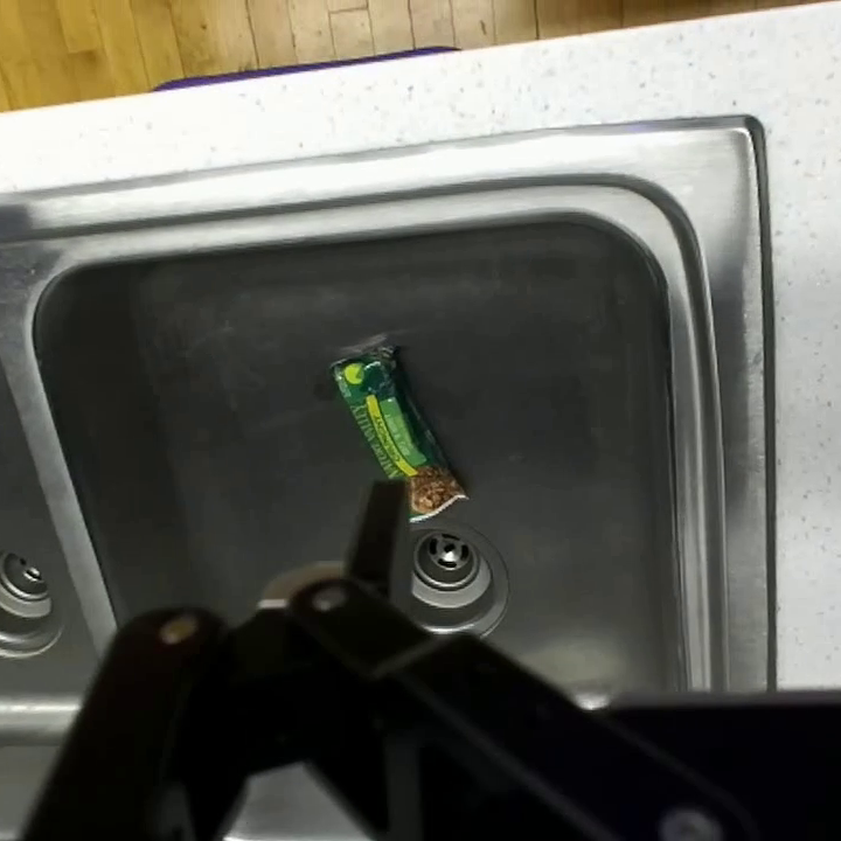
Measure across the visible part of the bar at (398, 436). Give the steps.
Physical span ≈ 13.3 cm
Edge pixels: (356, 348), (436, 514)
Span in pixels = √((436 − 356)² + (514 − 348)²) = 184 px
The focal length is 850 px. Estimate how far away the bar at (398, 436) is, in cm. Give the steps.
Distance from the camera = focal length × physical span ÷ span in pixels = 850 × 13.3 ÷ 184 = 61.4 cm
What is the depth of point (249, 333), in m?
0.603
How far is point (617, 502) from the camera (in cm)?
60.8
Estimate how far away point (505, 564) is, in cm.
64.4
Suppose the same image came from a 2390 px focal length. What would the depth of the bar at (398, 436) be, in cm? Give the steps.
Distance from the camera = focal length × physical span ÷ span in pixels = 2390 × 13.3 ÷ 184 = 172.8 cm
